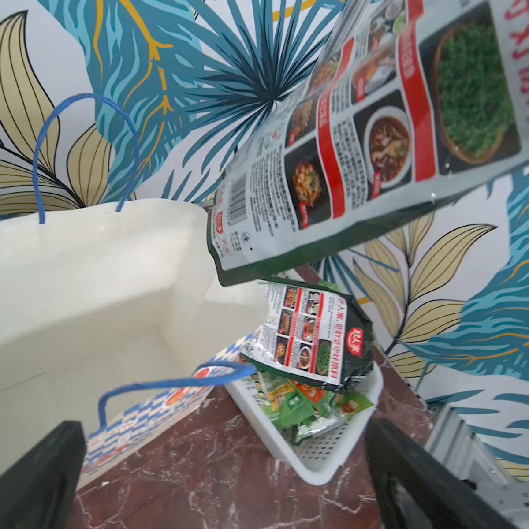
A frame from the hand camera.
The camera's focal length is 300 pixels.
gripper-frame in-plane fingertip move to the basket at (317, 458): Right: 13.6 centimetres, then down: 34.2 centimetres.
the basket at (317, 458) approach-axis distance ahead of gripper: 20.2 centimetres.
